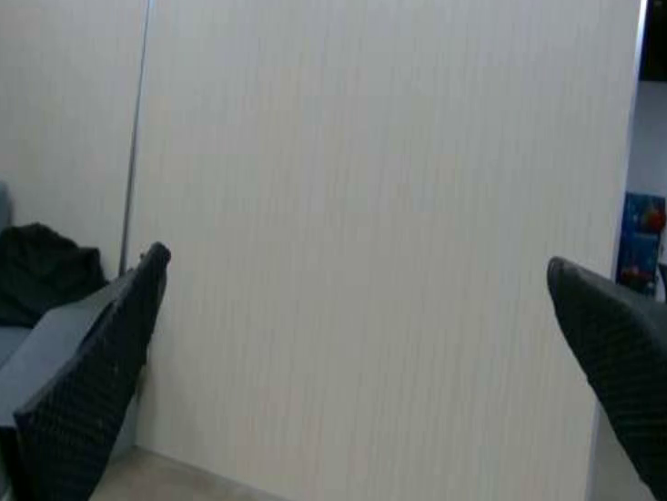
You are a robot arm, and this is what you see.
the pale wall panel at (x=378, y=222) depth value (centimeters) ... 115.7
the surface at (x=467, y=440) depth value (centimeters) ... 109.3
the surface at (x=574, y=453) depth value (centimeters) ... 103.7
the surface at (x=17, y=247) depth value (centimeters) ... 125.2
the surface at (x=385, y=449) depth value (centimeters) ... 113.7
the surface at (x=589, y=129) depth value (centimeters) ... 105.0
